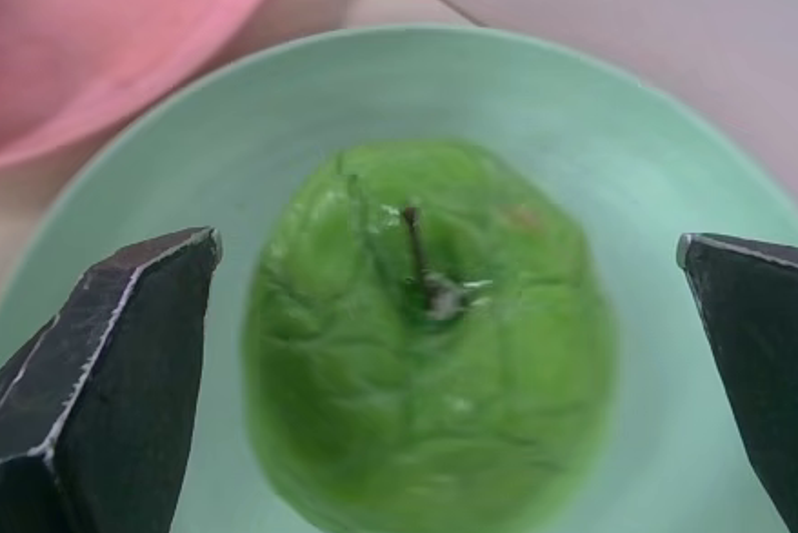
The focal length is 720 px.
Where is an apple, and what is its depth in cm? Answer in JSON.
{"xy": [435, 337], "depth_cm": 10.0}
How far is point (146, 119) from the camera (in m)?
0.172
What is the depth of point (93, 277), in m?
0.075
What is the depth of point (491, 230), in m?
0.109
